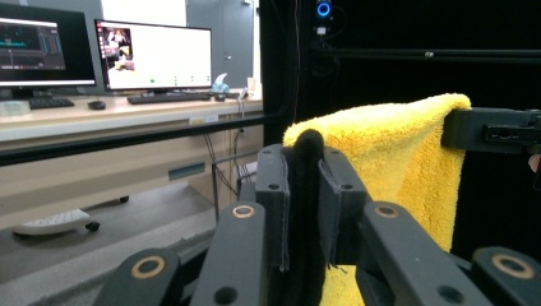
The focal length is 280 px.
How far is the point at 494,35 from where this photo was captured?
2.904ft

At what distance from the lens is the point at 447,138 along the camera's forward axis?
170mm

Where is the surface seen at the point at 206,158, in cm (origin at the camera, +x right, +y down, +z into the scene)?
(-37.2, 3.1, 159.1)

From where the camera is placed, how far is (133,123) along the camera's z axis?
124.9 centimetres

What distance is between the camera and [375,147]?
13.0 cm

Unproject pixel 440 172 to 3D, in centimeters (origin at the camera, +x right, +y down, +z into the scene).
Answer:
(10.9, 1.3, 17.7)

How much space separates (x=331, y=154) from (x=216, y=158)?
5.125 feet

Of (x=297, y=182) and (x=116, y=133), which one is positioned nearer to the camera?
(x=297, y=182)

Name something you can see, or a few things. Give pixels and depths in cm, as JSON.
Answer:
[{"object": "yellow cloth", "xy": [397, 153], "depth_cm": 15.3}]

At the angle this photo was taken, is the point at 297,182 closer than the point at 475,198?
Yes

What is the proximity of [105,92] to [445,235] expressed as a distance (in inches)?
67.72

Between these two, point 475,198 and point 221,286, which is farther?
point 475,198

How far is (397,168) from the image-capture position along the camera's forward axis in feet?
0.538

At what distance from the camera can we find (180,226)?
168.2cm

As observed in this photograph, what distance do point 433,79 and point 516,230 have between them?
23.52 inches

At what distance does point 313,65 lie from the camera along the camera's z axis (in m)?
1.430

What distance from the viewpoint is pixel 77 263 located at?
1360 millimetres

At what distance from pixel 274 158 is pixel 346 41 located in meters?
1.371
